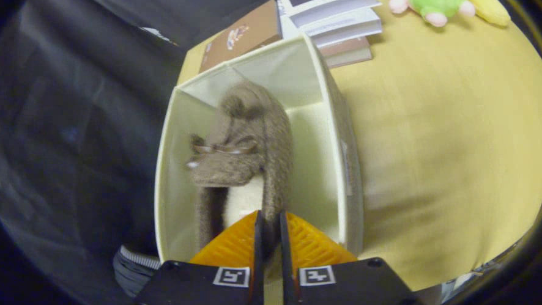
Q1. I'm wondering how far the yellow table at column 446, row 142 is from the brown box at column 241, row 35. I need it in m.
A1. Looks like 0.472 m.

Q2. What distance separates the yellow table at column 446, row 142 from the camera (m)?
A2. 0.204 m from the camera.

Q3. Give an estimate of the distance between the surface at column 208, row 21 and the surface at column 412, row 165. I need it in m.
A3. It's about 0.859 m.

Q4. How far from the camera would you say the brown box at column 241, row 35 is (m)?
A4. Estimated at 0.383 m.

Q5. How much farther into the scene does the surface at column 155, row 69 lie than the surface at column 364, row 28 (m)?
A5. Approximately 0.392 m.

